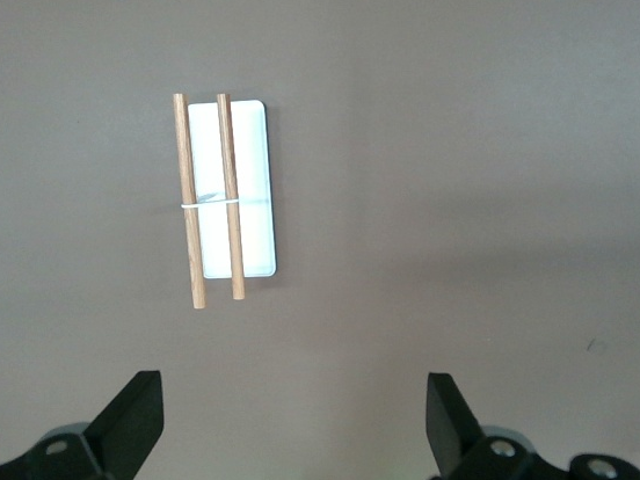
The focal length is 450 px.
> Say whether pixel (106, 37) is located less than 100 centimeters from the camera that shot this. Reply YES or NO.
YES.
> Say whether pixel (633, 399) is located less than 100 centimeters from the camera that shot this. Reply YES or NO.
YES.
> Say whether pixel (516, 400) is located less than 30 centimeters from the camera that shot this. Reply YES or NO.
NO.
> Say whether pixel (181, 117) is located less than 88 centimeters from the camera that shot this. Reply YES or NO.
YES.
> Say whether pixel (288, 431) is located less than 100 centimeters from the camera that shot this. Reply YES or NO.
YES.
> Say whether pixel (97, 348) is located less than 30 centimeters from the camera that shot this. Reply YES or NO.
NO.
